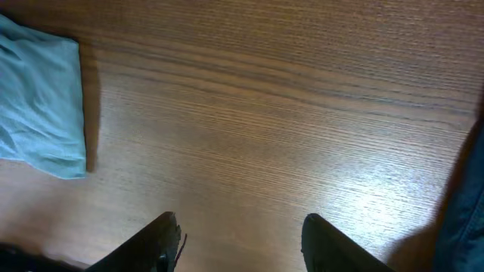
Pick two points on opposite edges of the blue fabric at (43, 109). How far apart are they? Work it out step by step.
Physical size ≈ 14.3 cm
Edge pixels: (43, 32), (43, 170)
Apparent size = 170 − 32 = 138 px
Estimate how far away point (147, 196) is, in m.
0.29
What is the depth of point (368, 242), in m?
0.24
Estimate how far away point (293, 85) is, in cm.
20.1
